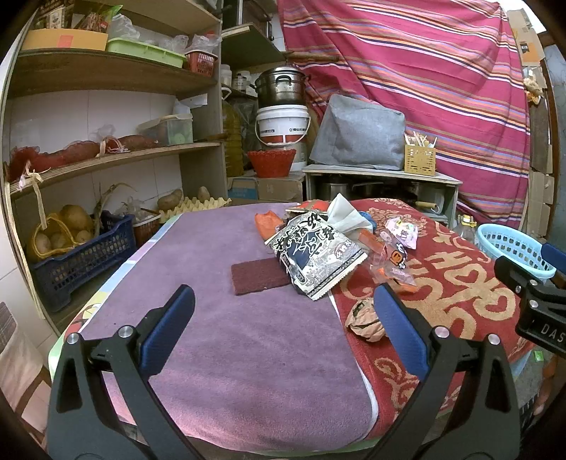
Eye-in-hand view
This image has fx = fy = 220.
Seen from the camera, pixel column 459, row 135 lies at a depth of 923 mm.
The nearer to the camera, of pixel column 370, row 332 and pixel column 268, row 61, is pixel column 370, row 332.
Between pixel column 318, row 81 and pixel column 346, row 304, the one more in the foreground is pixel column 346, row 304.
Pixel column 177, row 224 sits 538 mm from the camera.
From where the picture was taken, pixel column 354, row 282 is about 283 mm away.
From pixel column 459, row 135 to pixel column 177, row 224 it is 1514 mm.
